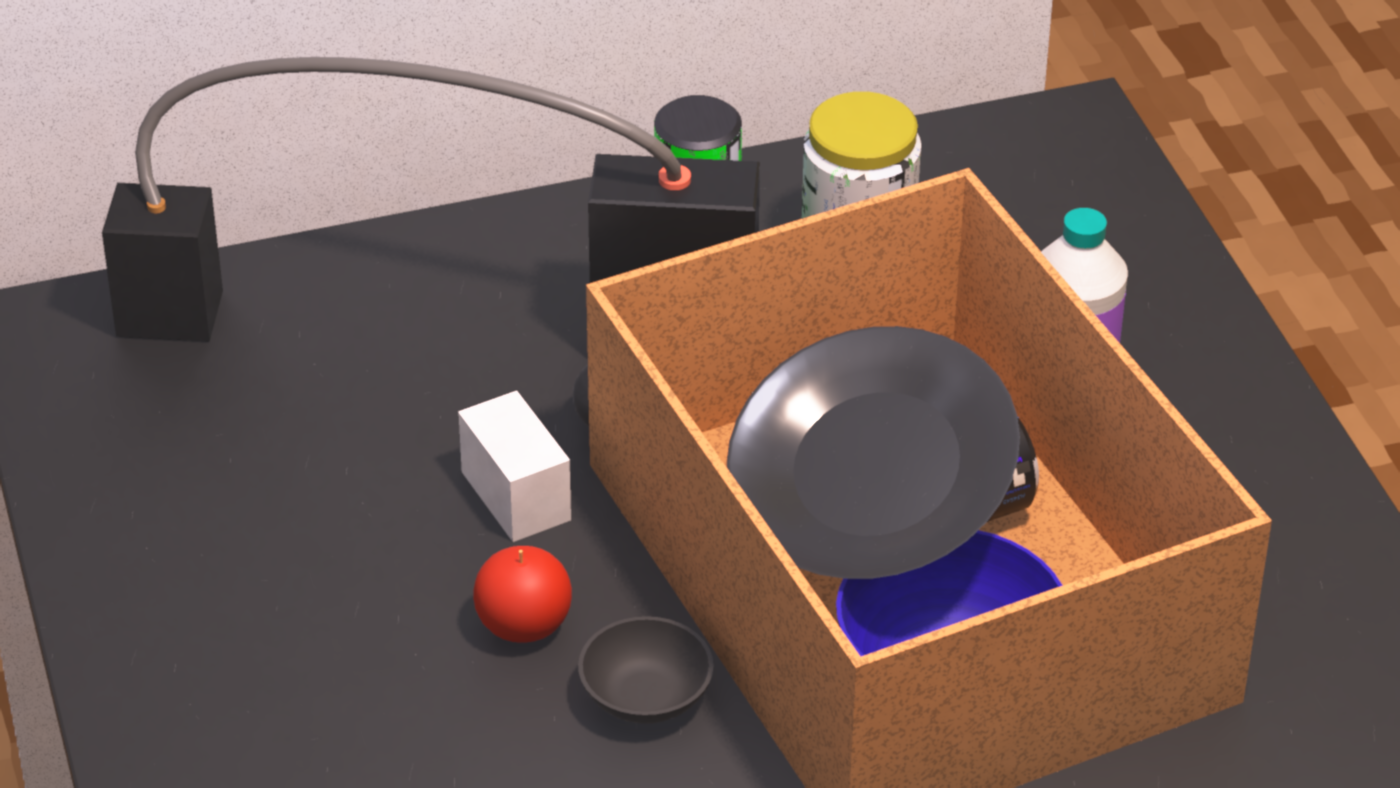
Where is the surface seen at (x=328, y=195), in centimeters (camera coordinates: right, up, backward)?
(-30.7, 16.4, -294.8)

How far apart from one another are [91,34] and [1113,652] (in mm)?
987

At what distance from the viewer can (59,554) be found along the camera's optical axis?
2.494m

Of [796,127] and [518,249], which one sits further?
[796,127]

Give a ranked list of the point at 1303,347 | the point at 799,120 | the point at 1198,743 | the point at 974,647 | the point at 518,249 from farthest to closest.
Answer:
the point at 1303,347 → the point at 799,120 → the point at 518,249 → the point at 1198,743 → the point at 974,647

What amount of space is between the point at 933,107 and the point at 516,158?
0.374m

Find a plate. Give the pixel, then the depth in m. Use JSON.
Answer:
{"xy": [876, 450], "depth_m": 2.442}

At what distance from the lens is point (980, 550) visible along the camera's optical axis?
7.976ft

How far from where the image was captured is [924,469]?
7.958 ft

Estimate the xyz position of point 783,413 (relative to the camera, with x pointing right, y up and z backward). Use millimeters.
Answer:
(58, -13, -2466)

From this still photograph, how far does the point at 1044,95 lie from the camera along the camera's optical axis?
289.1 cm

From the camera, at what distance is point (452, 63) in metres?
2.898

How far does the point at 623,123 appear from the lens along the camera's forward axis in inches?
98.72

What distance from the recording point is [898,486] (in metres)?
2.423

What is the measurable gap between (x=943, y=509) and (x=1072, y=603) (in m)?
0.183

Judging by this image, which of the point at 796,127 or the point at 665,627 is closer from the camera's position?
the point at 665,627

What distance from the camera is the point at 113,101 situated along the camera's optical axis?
282.1 cm

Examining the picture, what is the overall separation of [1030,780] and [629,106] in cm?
85.5

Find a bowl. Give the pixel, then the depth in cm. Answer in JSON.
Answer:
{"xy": [645, 669], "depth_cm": 241.0}
